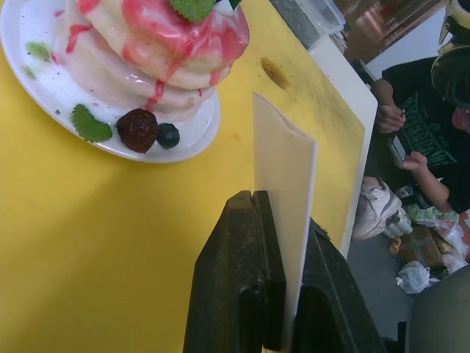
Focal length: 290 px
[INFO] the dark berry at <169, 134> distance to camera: 0.14 meters
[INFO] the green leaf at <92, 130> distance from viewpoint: 0.12 meters
